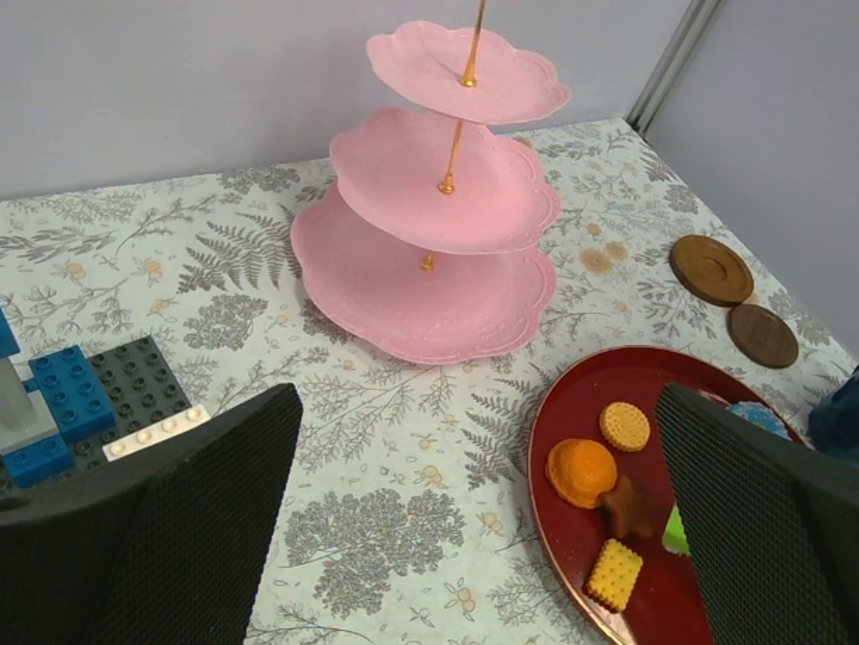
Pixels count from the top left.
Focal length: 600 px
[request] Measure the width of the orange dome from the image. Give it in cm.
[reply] 5.8
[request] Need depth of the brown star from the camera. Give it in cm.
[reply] 48.8
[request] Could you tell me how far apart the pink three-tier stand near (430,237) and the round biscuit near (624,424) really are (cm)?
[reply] 24.3
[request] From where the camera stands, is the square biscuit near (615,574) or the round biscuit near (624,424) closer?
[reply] square biscuit
